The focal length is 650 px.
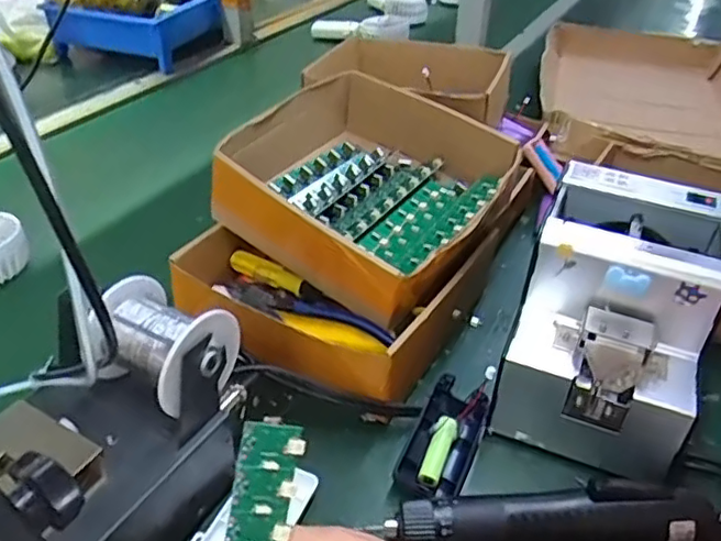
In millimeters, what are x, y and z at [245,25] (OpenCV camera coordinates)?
(-198, -423, 1134)

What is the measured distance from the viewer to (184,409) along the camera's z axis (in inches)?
14.42

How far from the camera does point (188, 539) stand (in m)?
0.393

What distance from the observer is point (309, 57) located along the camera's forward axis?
123.7 centimetres

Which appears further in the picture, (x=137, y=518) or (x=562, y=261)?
(x=562, y=261)

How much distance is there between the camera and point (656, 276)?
41.5cm

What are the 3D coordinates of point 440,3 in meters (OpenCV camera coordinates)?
(0.179, -0.598, 1.459)

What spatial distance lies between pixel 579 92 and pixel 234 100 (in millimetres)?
623

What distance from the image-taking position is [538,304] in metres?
0.463

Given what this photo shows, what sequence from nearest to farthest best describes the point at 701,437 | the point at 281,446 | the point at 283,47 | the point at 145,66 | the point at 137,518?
the point at 281,446
the point at 137,518
the point at 701,437
the point at 145,66
the point at 283,47

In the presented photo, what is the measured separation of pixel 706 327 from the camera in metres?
0.420

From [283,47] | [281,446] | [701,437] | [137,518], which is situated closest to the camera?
[281,446]

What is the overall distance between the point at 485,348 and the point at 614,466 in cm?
14.4

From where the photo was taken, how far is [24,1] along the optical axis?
104.7 centimetres

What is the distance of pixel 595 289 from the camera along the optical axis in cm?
43.7

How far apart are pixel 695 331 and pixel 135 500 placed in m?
0.359

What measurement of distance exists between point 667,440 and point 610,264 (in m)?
0.119

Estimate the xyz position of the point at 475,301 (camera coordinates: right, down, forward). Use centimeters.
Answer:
(10.5, 2.8, 59.0)

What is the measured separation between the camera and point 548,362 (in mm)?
480

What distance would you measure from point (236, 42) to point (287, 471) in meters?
1.004

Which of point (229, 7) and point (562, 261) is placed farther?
point (229, 7)

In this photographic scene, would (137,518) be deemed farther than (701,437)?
No

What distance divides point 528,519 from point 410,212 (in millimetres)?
269
